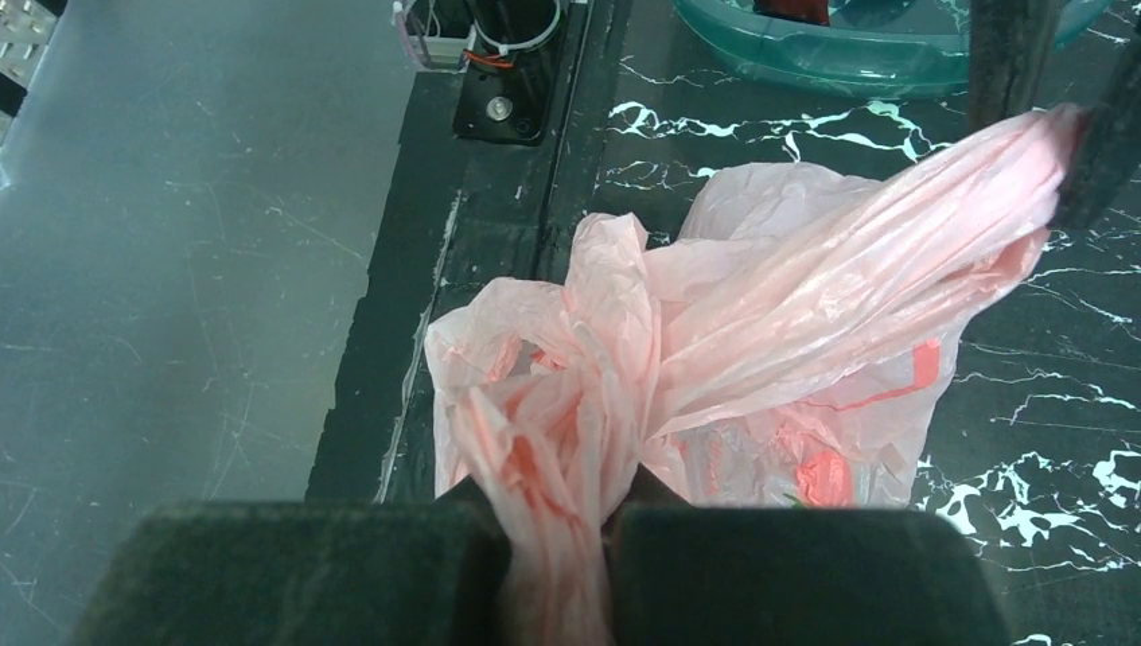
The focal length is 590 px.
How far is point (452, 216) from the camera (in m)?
0.42
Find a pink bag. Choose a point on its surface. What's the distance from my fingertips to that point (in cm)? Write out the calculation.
Where the fingertips would meet: pixel (564, 403), depth ~ 14.9 cm
Pink bag: pixel (731, 357), depth ~ 9.7 cm
Ahead = object depth - fingertip depth = 9.7 - 14.9 = -5.2 cm
Right of the fingertips ~ 2.8 cm
Down from the fingertips ~ -1.4 cm
Distance = sqrt(ahead**2 + right**2 + down**2) = sqrt((-5.2)**2 + 2.8**2 + (-1.4)**2) = 6.1 cm
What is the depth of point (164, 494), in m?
0.41
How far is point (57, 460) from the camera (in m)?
0.43
